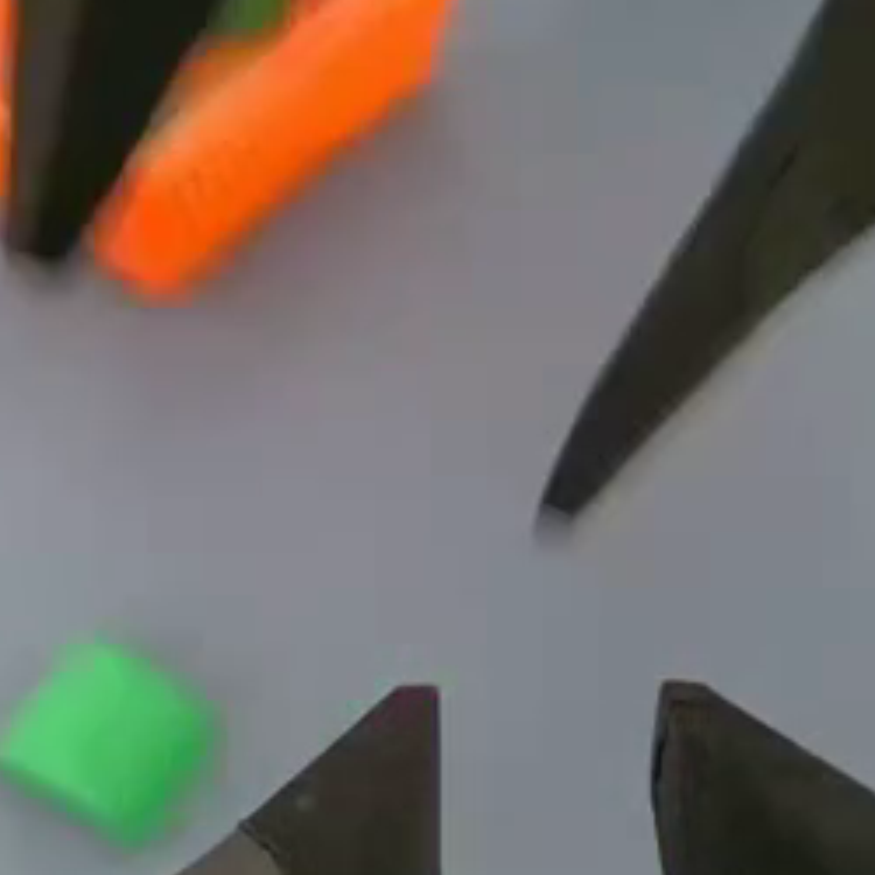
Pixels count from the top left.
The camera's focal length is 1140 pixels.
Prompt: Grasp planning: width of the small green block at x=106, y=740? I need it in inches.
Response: About 1.5 inches, judging by the image.

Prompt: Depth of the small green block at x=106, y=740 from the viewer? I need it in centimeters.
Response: Looks like 23.2 centimeters.

